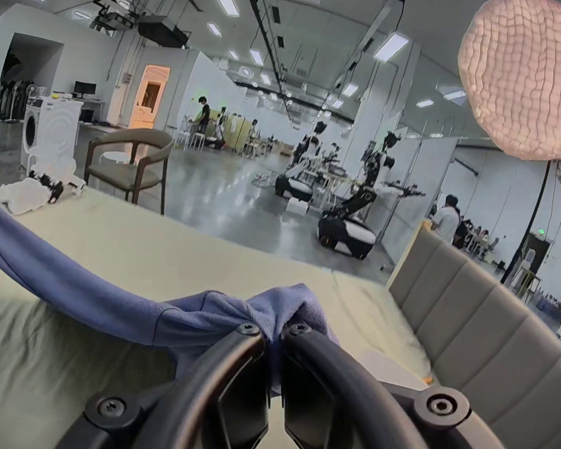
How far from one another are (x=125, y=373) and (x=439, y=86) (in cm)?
817.9

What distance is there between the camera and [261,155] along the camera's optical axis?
6907 mm

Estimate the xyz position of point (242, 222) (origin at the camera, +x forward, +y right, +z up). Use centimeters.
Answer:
(255.0, -42.8, 2.1)

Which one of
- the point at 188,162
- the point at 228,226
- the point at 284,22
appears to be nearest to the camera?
the point at 228,226

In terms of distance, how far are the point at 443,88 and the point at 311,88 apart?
4.433 meters

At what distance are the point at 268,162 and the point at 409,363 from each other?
6.716 meters

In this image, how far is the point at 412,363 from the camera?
0.567 metres

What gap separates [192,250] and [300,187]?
335.4cm

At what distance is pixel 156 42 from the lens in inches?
191.31

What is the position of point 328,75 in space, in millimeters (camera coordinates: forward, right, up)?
(6732, 1678, 5177)

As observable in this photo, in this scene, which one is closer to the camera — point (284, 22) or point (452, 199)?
point (452, 199)

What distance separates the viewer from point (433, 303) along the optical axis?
689 millimetres

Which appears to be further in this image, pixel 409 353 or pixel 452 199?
pixel 452 199

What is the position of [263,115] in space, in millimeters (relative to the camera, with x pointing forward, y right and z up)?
(6729, -536, 3451)

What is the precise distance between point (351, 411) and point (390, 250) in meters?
3.266

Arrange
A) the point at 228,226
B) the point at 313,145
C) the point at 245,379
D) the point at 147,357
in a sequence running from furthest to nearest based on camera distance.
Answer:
the point at 313,145
the point at 228,226
the point at 147,357
the point at 245,379

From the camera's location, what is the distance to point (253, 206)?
10.421 ft

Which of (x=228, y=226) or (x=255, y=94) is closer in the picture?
(x=228, y=226)

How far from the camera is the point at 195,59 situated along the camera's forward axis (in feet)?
17.737

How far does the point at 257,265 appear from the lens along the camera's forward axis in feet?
2.922

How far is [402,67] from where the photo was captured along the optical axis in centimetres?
454.7

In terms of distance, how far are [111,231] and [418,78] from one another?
764.6 cm

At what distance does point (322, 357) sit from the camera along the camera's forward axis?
0.227 feet
